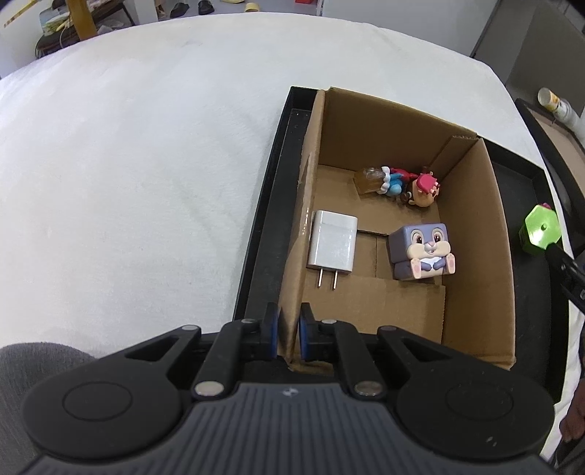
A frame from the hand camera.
<question>I want to know how far the spot at pixel (457, 49) is from the camera. Tell me briefly.</question>
<answer>The depth of the spot at pixel (457, 49) is 42.5 inches.</answer>
<question>distance from camera to the cardboard box at (472, 234)? Answer in a sentence.</question>
<answer>The photo places the cardboard box at (472, 234) at a depth of 7.6 inches.</answer>
<question>How far back from the spot at pixel (283, 236) is the spot at pixel (196, 152) along the optical axis? Answer in a sentence.</question>
<answer>Relative to the spot at pixel (283, 236), the spot at pixel (196, 152) is further back by 1.5 inches.</answer>
<question>From the camera's point of view, which is nearer: the spot at pixel (303, 90) or the spot at pixel (404, 173)? Answer in a sentence.</question>
<answer>Depth-wise, of the spot at pixel (303, 90) and the spot at pixel (404, 173), the nearer is the spot at pixel (404, 173).</answer>
<question>Guess how far the spot at pixel (487, 302) is from the lens. Answer in a sentence.</question>
<answer>The distance between the lens and the spot at pixel (487, 302) is 6.4 inches.</answer>
<question>What's the depth to the spot at pixel (229, 132)? Answer in a sentence.</question>
<answer>Along the camera's viewing axis, the spot at pixel (229, 132) is 11.7 inches out.</answer>
<question>Kindly provide the distance between the spot at pixel (303, 90) and the cardboard box at (472, 234). Answer in a sentence.</question>
<answer>The 3D distance between the spot at pixel (303, 90) and the cardboard box at (472, 234) comes to 9.4 inches.</answer>
